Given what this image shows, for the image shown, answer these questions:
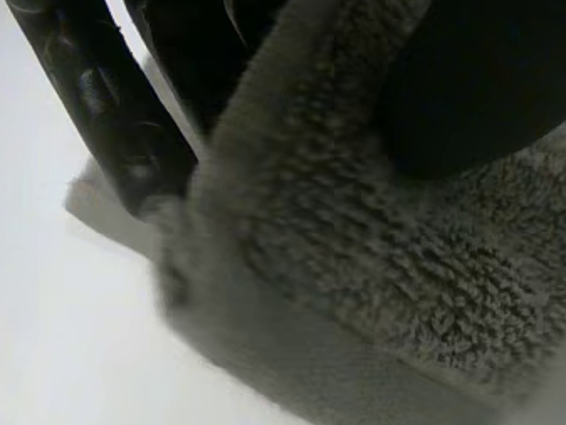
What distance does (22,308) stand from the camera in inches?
17.49

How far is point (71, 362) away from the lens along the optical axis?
39.8cm

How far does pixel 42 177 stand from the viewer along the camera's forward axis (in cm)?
49.1

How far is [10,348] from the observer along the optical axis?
0.436 metres

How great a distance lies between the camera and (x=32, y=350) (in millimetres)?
422

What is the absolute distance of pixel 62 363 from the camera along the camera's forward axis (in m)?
0.402

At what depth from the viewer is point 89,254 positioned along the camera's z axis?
42.6 centimetres
